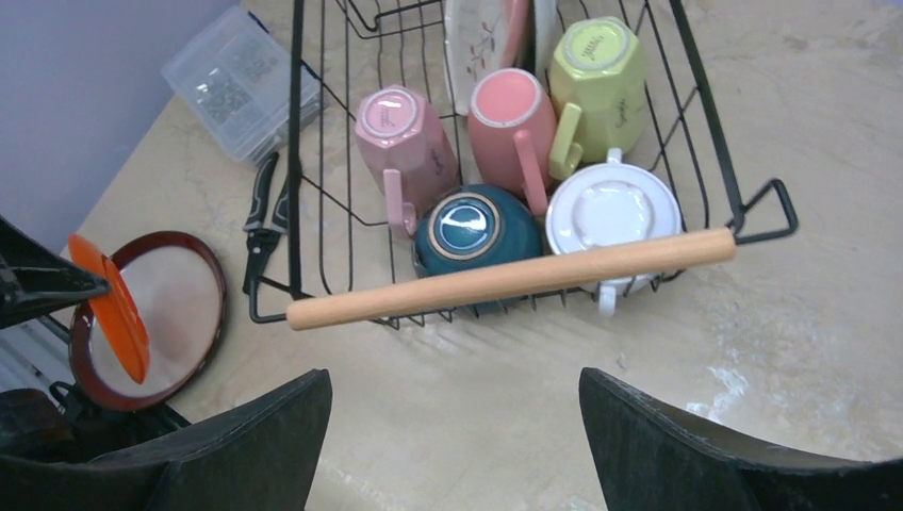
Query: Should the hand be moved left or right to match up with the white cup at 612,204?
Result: right
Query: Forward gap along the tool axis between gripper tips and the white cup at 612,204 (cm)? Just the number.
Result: 22.3
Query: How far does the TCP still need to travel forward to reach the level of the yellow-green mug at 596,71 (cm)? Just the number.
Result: 26.9
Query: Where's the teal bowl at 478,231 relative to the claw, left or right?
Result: right
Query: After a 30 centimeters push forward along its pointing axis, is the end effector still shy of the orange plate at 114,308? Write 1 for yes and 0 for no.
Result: 0
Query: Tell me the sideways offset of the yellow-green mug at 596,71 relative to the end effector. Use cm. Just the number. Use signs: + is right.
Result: +11.0
